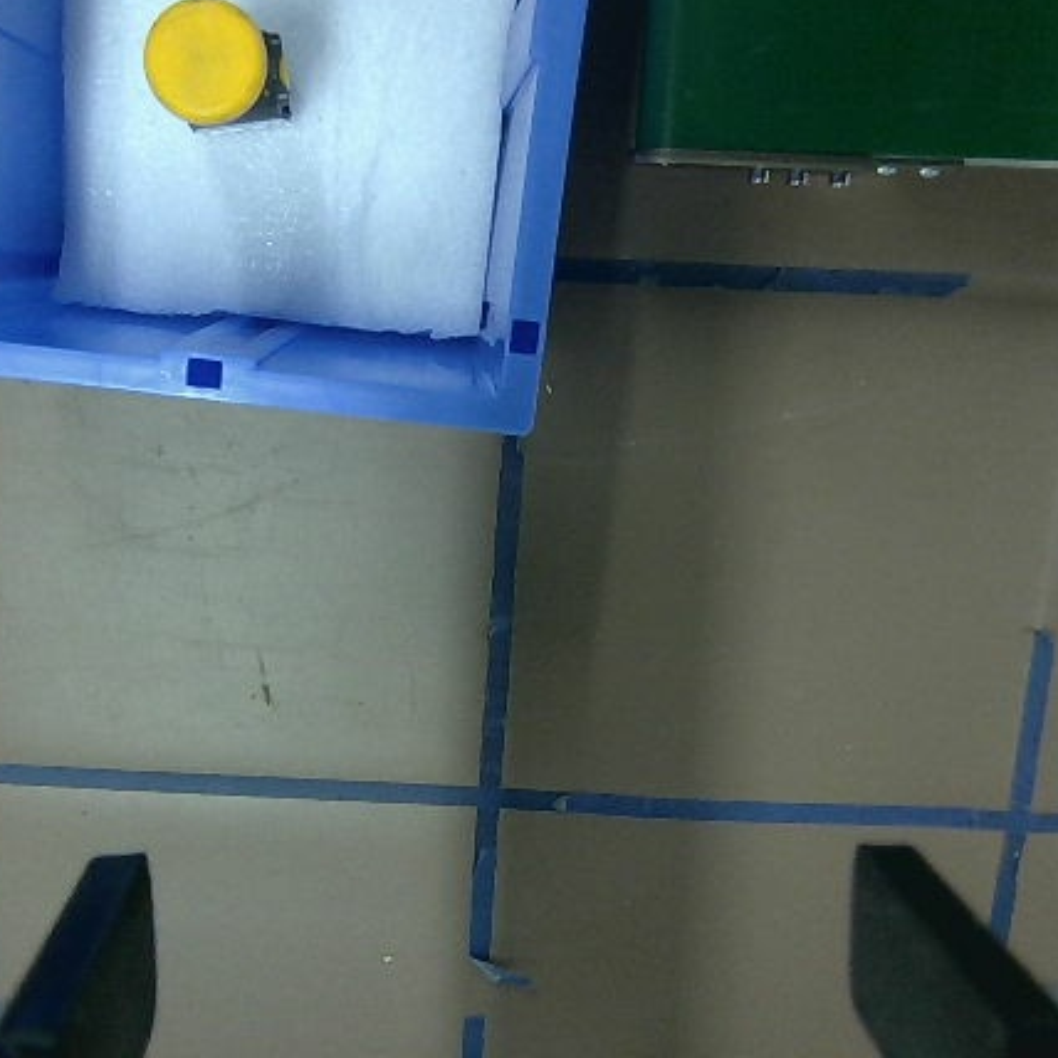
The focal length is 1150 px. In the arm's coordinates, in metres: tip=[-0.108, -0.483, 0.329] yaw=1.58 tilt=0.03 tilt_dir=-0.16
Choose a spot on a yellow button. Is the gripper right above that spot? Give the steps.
Yellow button: at (203, 45)
Going straight down, the gripper lands at: (443, 490)
Gap right in the image ~ -0.074 m
Gap up in the image ~ 0.162 m
Image right, in the arm's axes = (cos(yaw), sin(yaw)) = (cos(1.58), sin(1.58)) = (-0.009, 1.000)
Image up, in the arm's axes = (-sin(yaw), cos(yaw)) = (-1.000, -0.009)
Move = gap right * image right + gap up * image up = -0.074 * (-0.009, 1.000) + 0.162 * (-1.000, -0.009) = (-0.161, -0.075) m
Target = tip + move = (-0.108, -0.483) + (-0.161, -0.075) = (-0.269, -0.558) m
Distance to move = sqrt((-0.161)**2 + (-0.075)**2) = 0.178 m
Lined up (within 0.02 m)? 0.178 >= 0.02, so no
